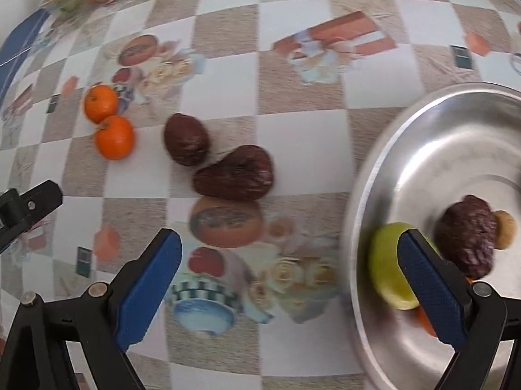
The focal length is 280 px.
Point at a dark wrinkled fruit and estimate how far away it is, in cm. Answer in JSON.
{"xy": [242, 175], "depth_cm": 15.8}
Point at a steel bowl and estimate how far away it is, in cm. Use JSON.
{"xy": [480, 139], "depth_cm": 17.5}
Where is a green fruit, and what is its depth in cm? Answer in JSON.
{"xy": [390, 283], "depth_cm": 12.4}
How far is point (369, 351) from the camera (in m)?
0.111
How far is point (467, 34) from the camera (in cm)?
21.0
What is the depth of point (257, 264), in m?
0.166
